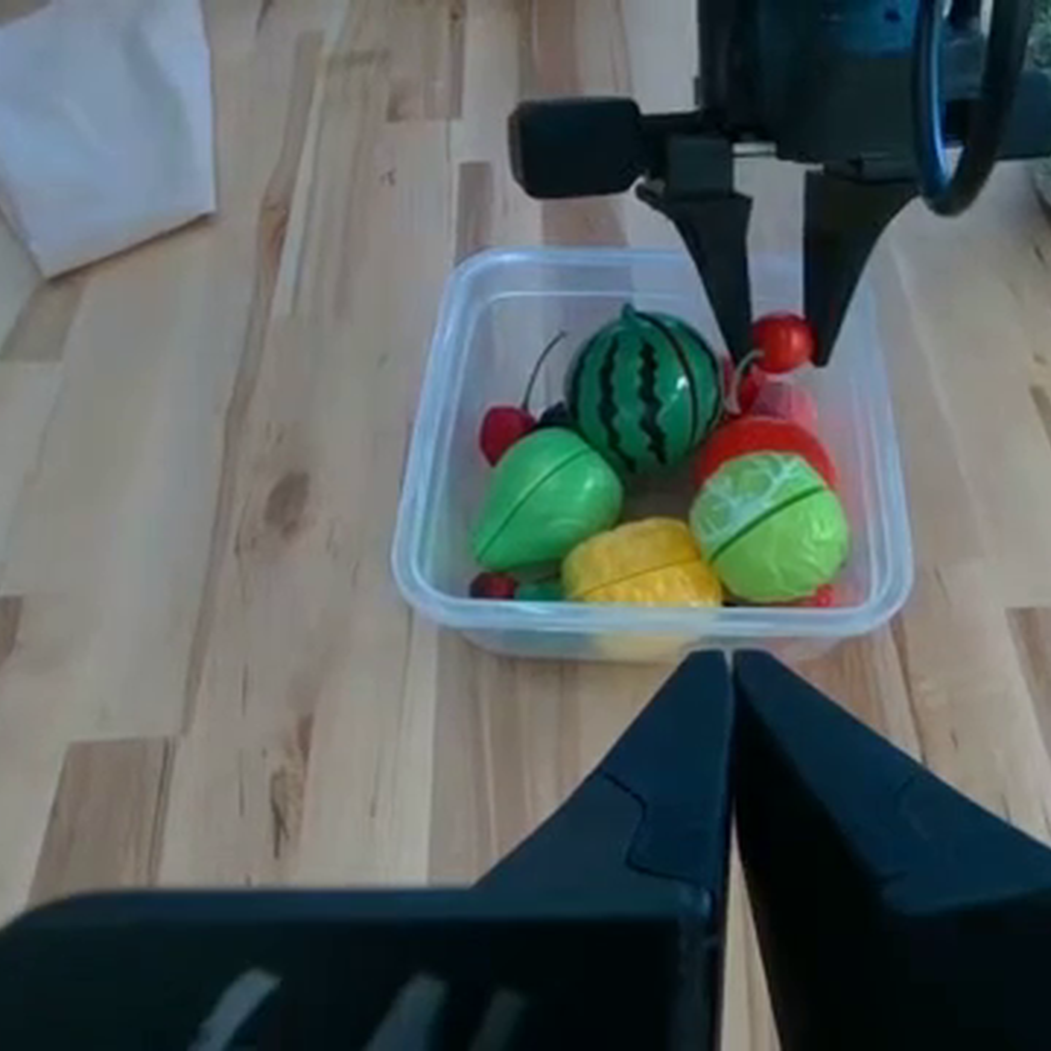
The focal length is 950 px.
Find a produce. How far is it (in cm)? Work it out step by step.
Position in the image: (649, 465)
Edge pixels: (591, 336), (699, 443)
Size in pixels = √((699 − 591)² + (443 − 336)²) = 152 px
True size ≈ 6.2 cm
Depth = focal length × true size ÷ size in pixels = 950 × 6.2 ÷ 152 = 38.8 cm
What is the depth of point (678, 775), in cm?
7.4
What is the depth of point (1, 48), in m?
0.565
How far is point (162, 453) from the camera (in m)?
0.411
